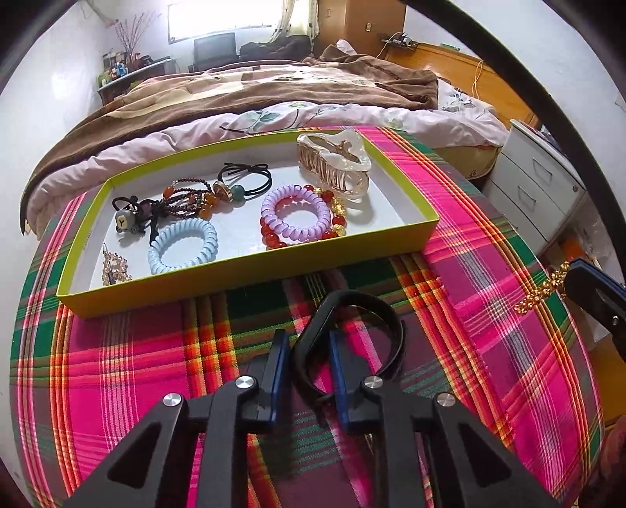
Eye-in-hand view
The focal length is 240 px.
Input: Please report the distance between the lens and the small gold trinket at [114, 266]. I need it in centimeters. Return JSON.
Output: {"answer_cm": 14.0}
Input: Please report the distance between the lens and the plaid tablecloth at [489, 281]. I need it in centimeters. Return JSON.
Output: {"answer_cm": 15.9}
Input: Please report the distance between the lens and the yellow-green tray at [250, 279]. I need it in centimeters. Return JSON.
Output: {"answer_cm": 14.1}
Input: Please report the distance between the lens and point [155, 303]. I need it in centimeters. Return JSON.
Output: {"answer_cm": 13.2}
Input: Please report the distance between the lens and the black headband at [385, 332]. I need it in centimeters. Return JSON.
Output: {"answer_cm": 13.4}
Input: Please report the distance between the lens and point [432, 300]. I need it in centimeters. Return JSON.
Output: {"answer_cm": 14.7}
